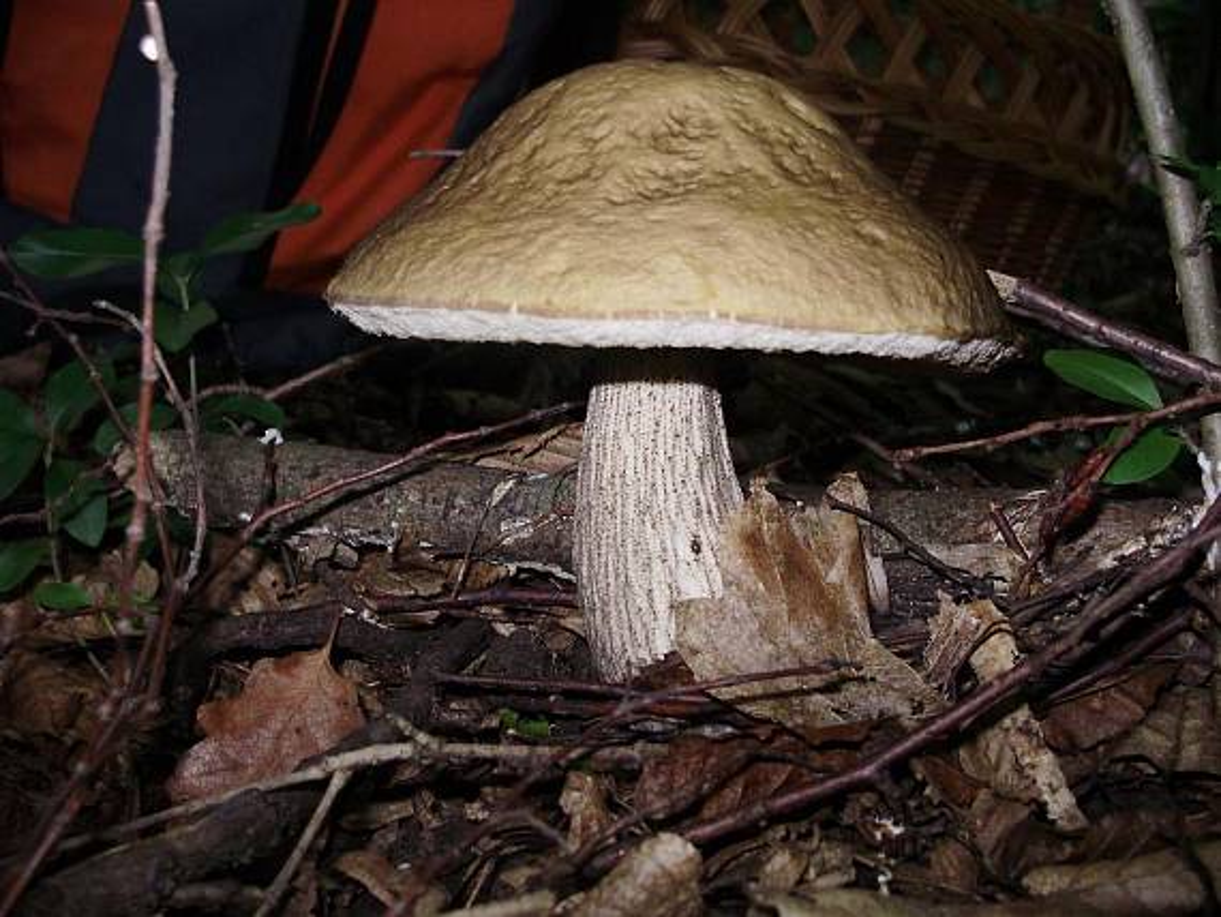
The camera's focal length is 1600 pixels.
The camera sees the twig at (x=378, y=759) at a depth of 293 millimeters.
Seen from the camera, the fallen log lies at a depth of 383 millimeters.
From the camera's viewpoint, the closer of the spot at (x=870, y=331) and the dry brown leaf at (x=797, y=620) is the spot at (x=870, y=331).
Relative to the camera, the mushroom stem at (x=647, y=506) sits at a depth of 343 millimeters.
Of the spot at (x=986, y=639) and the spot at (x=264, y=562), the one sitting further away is the spot at (x=264, y=562).
